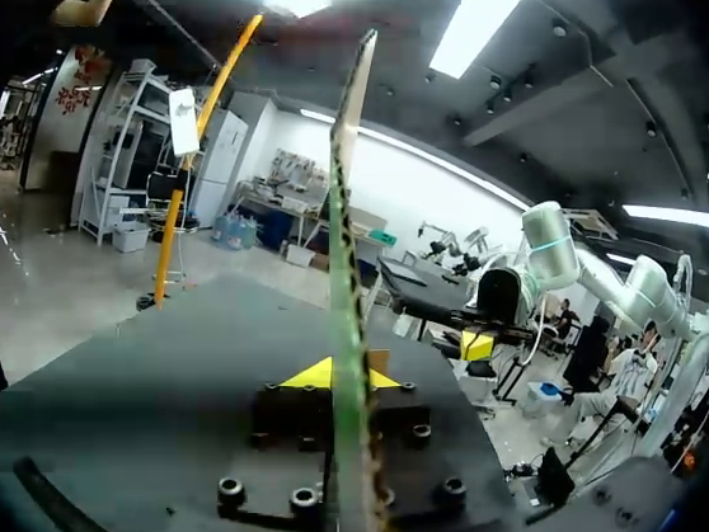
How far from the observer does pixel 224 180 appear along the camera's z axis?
393.8 centimetres

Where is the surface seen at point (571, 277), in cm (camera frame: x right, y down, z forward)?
(43.6, 2.4, 40.9)

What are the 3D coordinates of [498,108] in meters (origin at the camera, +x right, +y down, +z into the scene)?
(1.936, -2.062, 2.727)

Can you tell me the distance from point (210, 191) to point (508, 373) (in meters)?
4.461

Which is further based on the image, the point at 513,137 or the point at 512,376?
the point at 513,137

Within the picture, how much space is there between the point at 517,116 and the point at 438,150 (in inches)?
77.81

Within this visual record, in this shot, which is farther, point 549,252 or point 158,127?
point 158,127

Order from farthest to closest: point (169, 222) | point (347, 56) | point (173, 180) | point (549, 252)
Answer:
point (347, 56) → point (173, 180) → point (169, 222) → point (549, 252)

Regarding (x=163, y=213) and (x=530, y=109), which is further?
(x=530, y=109)

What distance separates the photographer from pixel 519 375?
1.895 meters

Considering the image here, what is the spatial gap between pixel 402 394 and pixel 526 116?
3.551m

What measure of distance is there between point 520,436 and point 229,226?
4099 millimetres

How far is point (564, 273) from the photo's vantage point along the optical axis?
415 millimetres

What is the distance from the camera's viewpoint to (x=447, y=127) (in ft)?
13.921

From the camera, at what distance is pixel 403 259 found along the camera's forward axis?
466.4 centimetres

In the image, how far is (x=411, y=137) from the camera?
4323mm

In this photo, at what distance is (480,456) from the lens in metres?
0.333

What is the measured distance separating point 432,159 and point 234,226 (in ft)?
11.716

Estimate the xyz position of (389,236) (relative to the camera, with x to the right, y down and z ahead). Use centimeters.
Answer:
(59.2, -49.4, 450.2)

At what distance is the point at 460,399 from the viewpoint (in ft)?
1.668

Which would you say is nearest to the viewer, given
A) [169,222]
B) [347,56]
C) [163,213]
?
[169,222]

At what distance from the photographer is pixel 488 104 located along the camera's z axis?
9.776 ft

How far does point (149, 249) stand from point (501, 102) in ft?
15.038
